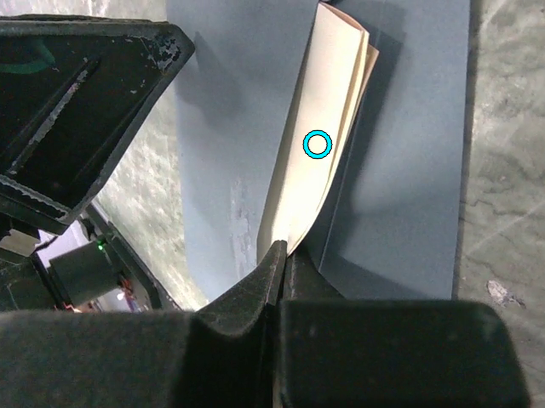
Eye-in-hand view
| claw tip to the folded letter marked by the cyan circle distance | 48 millimetres |
